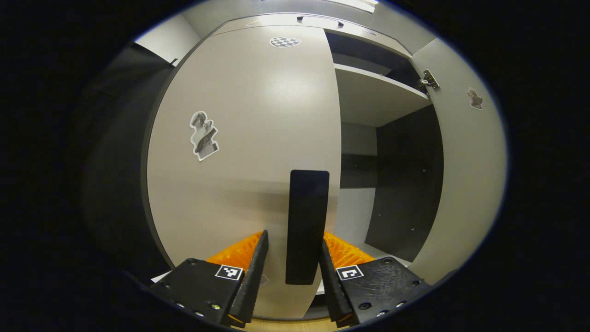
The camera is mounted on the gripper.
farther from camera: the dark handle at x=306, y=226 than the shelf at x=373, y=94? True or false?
false
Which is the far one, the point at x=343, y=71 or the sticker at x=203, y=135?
point at x=343, y=71
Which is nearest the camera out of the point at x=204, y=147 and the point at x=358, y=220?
point at x=204, y=147
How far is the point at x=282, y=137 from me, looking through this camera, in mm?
139
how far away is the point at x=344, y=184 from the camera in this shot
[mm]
447
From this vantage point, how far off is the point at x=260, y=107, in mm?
136
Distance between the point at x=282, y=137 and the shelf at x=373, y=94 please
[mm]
234
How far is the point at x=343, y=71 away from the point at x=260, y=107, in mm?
153
